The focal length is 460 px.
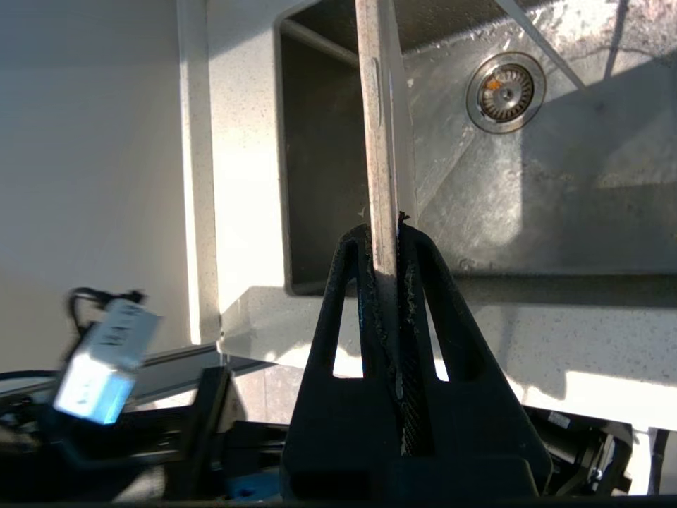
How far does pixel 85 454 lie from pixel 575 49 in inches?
26.97

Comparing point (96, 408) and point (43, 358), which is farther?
point (43, 358)

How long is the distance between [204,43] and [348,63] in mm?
243

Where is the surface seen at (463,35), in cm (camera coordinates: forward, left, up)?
(69.2, -19.1, 33.4)

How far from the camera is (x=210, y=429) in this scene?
24.9 cm

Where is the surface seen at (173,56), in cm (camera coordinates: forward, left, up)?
(73.6, 26.9, 32.0)

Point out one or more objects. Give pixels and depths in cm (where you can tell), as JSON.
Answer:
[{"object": "cutting board", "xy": [379, 127]}, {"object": "steel sink", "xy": [592, 162], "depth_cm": 58.6}]

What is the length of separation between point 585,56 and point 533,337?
395 millimetres

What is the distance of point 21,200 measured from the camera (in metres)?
0.58

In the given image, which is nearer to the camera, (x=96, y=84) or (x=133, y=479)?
(x=133, y=479)

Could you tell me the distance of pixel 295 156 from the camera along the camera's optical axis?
0.68m

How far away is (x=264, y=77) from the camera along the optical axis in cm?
67.9

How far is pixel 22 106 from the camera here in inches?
22.98

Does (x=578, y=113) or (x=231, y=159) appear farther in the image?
(x=231, y=159)

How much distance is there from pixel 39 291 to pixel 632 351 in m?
0.68

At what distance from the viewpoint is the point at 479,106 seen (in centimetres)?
68.1

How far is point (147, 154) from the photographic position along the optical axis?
2.302 feet

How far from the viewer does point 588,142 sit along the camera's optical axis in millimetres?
589
